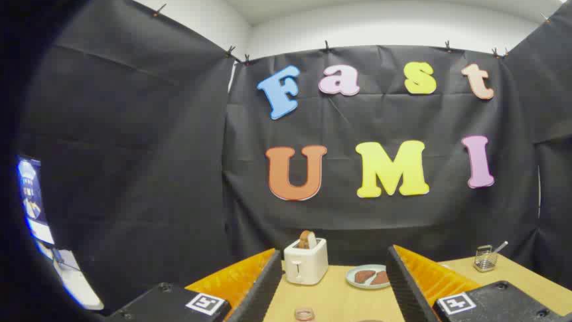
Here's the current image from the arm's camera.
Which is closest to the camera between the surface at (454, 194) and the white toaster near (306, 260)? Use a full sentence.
Measured from the camera, the closer of the surface at (454, 194) and the white toaster near (306, 260) is the white toaster near (306, 260).
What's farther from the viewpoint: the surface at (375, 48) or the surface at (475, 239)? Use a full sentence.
Comparing the surface at (375, 48) with the surface at (475, 239), the object at greater depth is the surface at (375, 48).
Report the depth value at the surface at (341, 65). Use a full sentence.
In camera coordinates, the surface at (341, 65) has a depth of 123.0 centimetres.
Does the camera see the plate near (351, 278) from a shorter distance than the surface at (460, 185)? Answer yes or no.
Yes
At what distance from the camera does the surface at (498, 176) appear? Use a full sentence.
The surface at (498, 176) has a depth from the camera of 71.5 centimetres.
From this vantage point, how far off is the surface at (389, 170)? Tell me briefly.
The depth at the surface at (389, 170) is 93.7 centimetres.
